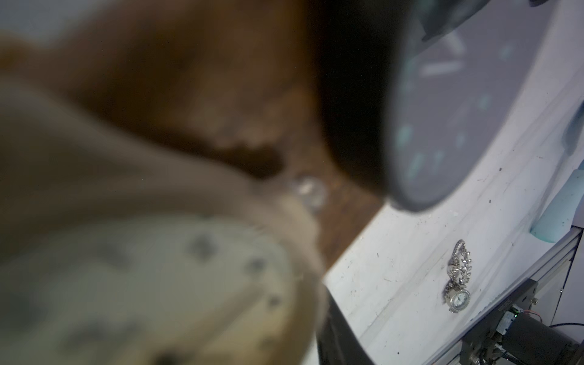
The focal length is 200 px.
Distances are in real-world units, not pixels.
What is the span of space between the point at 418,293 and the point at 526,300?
1.048ft

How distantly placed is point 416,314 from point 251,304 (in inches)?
9.03

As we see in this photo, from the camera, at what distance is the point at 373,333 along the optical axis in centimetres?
19.4

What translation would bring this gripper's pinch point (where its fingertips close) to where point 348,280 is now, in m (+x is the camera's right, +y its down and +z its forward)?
(0.049, 0.024, 0.068)

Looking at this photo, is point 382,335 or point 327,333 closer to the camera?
point 327,333

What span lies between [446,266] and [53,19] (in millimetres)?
330

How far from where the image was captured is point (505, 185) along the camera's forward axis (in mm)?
242

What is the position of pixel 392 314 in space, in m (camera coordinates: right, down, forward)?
(0.104, 0.125, 0.202)

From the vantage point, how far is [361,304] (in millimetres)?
177

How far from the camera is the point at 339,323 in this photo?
0.071 m

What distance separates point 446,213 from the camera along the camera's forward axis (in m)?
0.202

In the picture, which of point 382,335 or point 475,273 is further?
point 475,273

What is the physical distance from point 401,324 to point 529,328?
0.254m

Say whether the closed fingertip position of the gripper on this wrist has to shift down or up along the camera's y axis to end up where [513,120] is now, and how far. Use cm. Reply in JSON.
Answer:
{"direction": "up", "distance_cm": 10.9}

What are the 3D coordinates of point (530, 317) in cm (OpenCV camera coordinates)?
(36.6, 19.4, 30.8)

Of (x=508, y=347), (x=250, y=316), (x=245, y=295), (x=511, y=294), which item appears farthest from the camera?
(x=511, y=294)

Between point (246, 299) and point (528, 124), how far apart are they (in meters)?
0.342

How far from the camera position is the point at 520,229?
0.292 meters

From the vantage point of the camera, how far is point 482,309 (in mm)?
299

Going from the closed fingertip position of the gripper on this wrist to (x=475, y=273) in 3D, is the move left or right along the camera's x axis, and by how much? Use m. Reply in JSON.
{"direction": "right", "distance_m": 0.243}

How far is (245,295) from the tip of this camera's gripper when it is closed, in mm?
25

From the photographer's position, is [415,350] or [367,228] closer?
[367,228]

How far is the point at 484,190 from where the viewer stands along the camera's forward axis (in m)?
0.224

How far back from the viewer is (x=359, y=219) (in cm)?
15.4

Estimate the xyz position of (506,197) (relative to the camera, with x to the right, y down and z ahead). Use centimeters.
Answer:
(27.0, 2.0, 25.1)

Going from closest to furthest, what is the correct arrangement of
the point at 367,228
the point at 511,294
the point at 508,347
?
the point at 367,228 → the point at 508,347 → the point at 511,294

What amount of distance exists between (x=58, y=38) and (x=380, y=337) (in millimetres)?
289
